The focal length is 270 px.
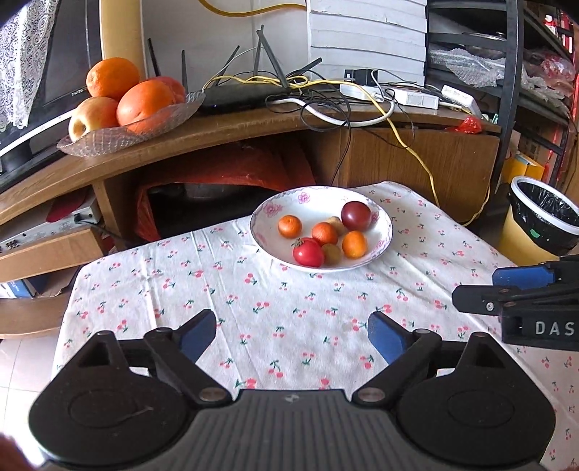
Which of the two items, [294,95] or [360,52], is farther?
[360,52]

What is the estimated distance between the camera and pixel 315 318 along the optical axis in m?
0.266

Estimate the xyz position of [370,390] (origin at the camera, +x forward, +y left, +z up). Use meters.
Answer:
(0.062, -0.020, -0.036)

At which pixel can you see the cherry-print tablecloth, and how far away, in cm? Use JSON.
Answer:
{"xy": [275, 312], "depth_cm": 27.3}

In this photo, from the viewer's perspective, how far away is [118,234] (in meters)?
0.372

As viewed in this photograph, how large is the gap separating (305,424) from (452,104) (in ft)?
2.456

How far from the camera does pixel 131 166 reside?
32.1 cm

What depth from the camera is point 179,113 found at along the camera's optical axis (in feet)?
0.986

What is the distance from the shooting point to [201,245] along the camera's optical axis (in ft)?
1.141

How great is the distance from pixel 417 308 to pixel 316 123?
292 millimetres

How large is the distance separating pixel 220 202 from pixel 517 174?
1050mm

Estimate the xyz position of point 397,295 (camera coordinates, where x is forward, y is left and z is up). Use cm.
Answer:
(28.3, -11.8, -5.0)

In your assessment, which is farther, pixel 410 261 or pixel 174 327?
pixel 410 261

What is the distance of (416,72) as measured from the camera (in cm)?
65.9

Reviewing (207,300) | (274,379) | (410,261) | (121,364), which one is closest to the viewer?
(121,364)

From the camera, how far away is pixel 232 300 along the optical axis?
0.930 feet

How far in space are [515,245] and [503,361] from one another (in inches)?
26.26

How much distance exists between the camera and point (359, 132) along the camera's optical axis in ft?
1.345
